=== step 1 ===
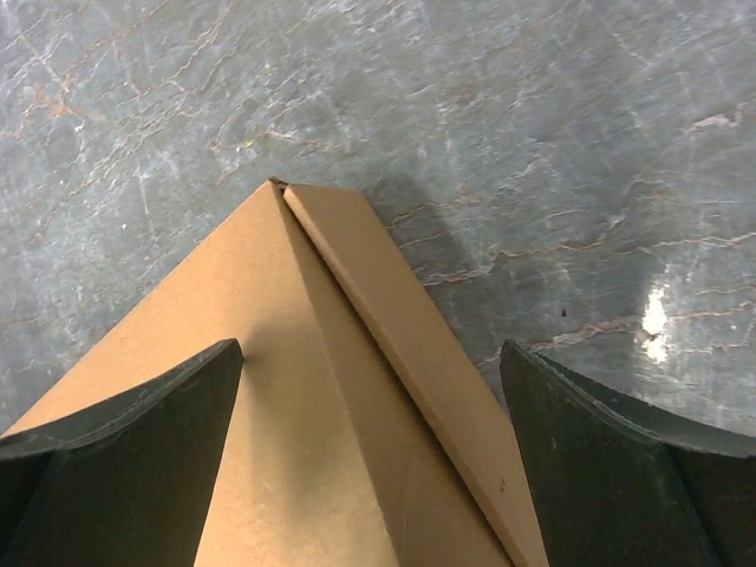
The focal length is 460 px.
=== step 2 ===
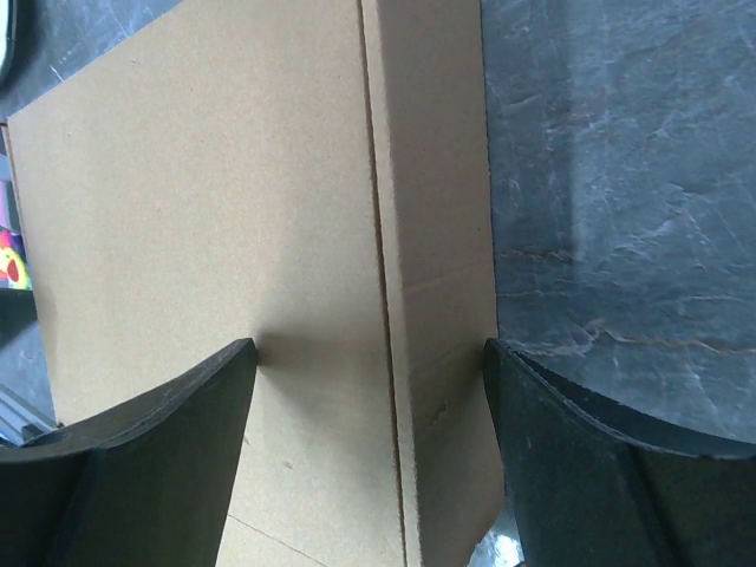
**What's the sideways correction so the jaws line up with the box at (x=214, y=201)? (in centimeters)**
5.1 cm to the left

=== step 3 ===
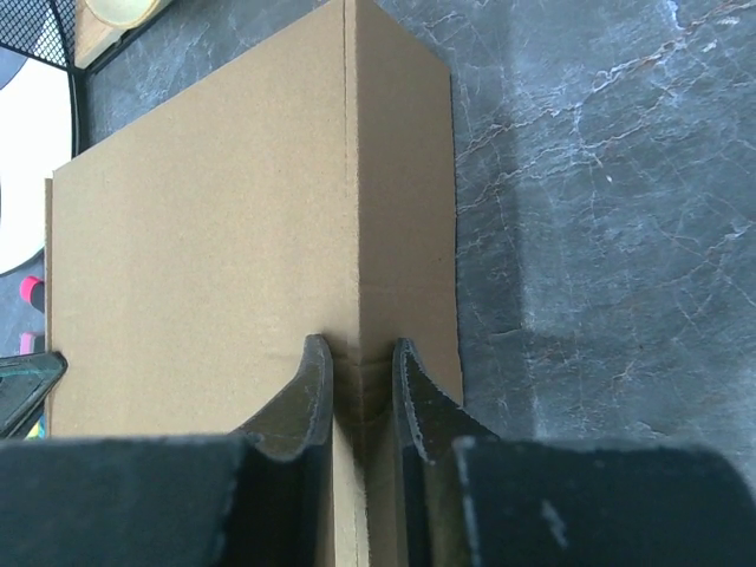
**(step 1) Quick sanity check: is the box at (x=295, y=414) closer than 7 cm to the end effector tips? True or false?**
true

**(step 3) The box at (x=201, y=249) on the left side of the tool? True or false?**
true

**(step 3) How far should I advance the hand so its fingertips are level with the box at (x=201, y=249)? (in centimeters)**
about 5.1 cm

